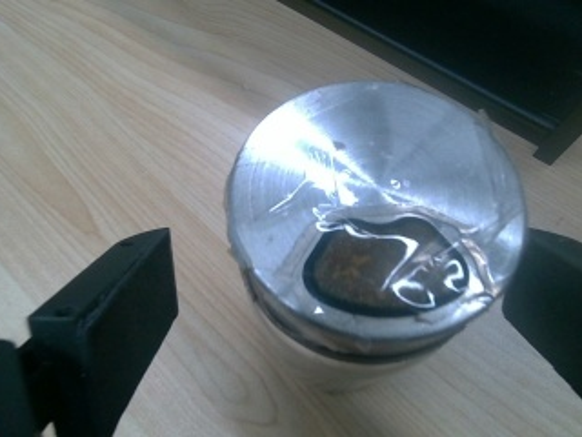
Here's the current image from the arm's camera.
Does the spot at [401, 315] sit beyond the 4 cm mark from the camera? Yes.
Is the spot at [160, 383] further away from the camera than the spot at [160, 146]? No.
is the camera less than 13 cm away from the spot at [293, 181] Yes.
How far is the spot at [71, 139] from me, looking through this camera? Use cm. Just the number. 24.6
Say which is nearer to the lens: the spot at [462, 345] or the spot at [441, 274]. spot at [441, 274]
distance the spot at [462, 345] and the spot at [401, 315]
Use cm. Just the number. 12.2
